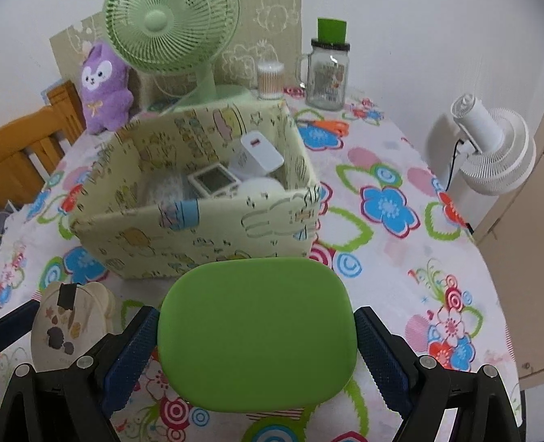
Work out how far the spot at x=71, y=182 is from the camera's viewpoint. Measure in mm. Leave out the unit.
339
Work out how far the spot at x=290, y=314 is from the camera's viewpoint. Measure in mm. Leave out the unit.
104
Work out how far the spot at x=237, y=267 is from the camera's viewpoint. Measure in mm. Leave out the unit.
116
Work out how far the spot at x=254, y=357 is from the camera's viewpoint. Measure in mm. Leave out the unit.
92
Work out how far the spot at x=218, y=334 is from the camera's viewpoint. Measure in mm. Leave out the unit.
97
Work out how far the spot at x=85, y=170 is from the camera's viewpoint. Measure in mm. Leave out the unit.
359
